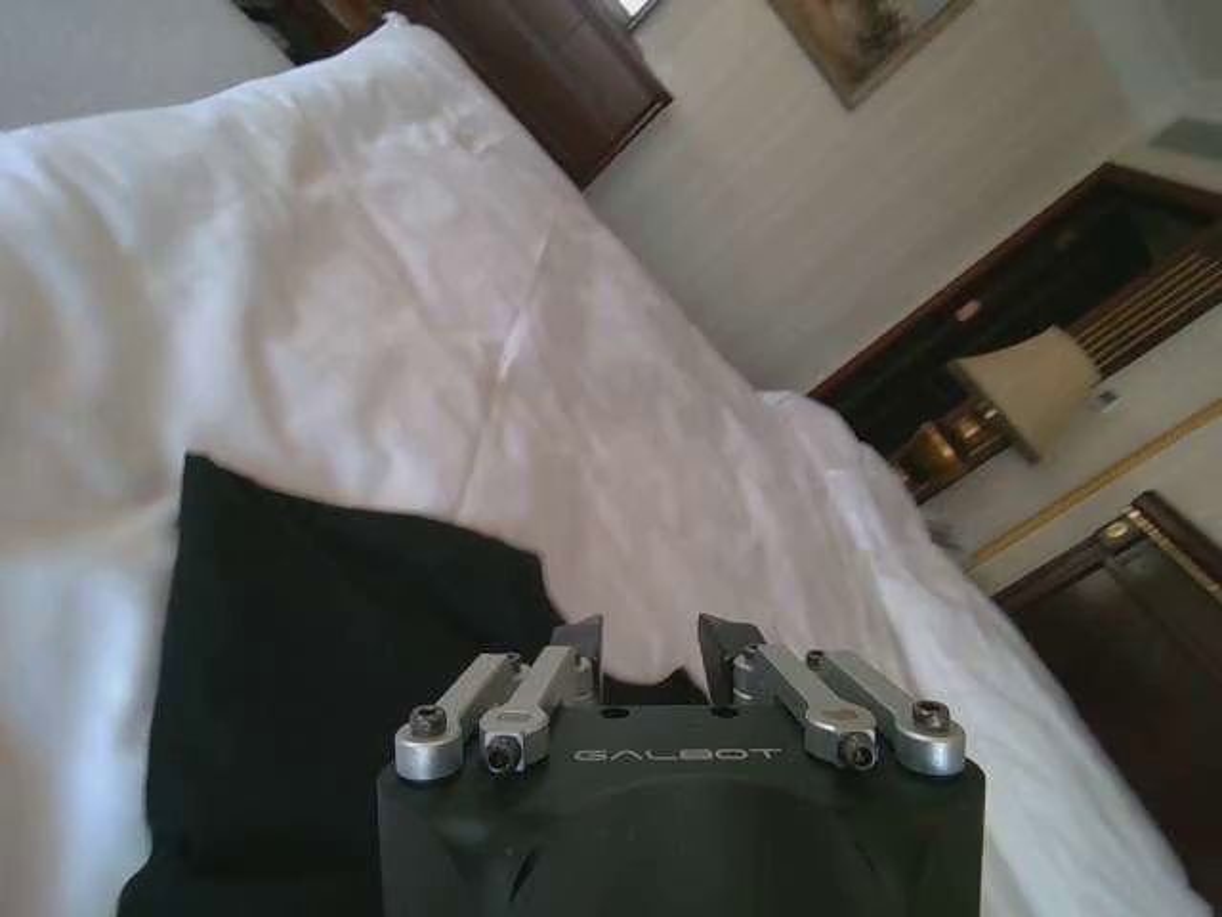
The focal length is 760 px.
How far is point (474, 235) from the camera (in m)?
0.770
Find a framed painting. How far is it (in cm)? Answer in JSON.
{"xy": [860, 39], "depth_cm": 303.0}
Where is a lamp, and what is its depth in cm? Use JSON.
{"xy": [1037, 381], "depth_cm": 231.8}
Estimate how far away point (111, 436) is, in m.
0.299
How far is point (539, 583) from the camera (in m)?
0.417
